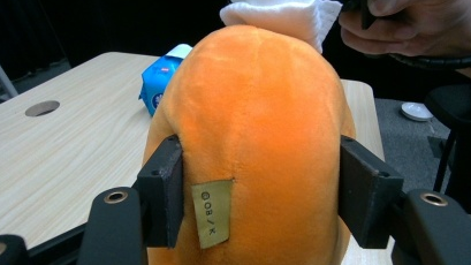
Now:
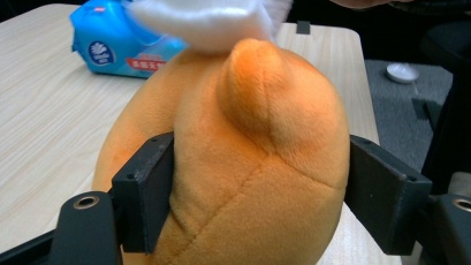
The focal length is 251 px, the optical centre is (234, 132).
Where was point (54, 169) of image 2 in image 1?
hidden
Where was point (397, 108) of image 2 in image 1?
[413, 146]
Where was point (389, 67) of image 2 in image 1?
[404, 105]
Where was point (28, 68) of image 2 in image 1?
[100, 109]
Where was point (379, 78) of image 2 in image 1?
[394, 116]
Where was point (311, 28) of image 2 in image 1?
hidden
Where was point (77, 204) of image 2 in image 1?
on the gripper
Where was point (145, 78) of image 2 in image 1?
hidden
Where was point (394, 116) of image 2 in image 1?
[410, 154]
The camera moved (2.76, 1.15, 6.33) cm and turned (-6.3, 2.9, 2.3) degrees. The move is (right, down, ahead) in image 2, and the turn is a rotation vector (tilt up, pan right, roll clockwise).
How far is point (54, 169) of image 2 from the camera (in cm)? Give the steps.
Match in image 1: hidden, so can't triangulate
Depth: about 20.5 cm
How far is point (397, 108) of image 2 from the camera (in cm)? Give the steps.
Match in image 1: (413, 146)
Lens distortion: small
Without the rotation = (413, 146) rotated by (6.3, -2.9, -2.3) degrees = (395, 112)
Shift in y = 112 - 108 = 4 px, too small to triangulate
Depth: about 125.1 cm
